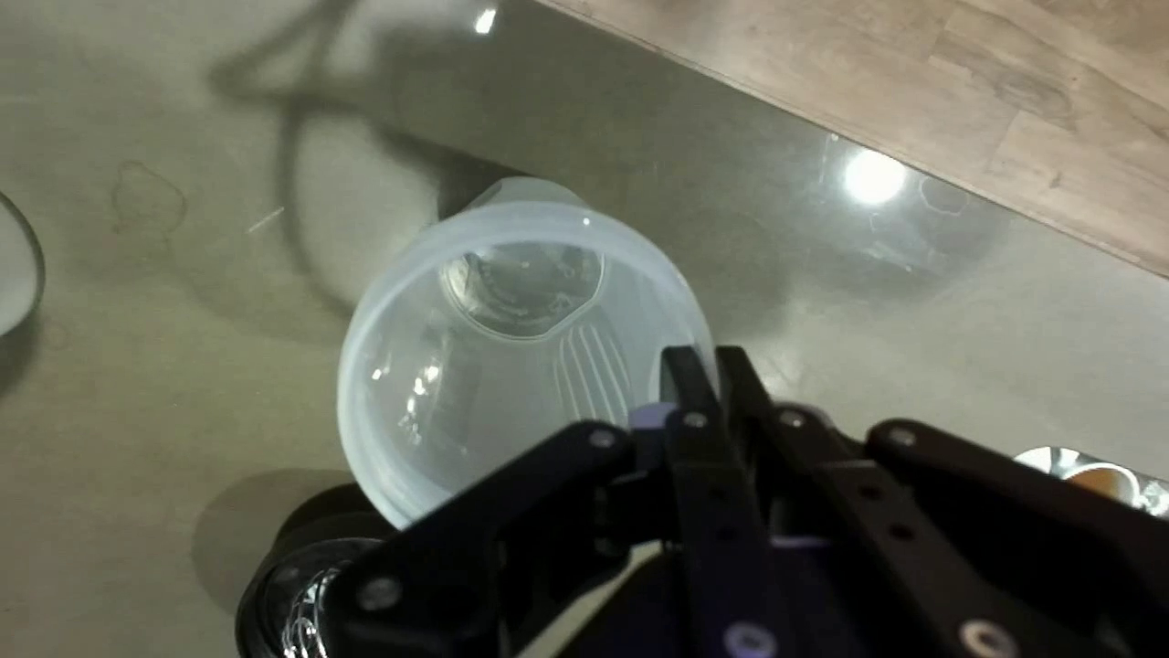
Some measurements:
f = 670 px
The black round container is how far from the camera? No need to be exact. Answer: Roughly 279 mm.
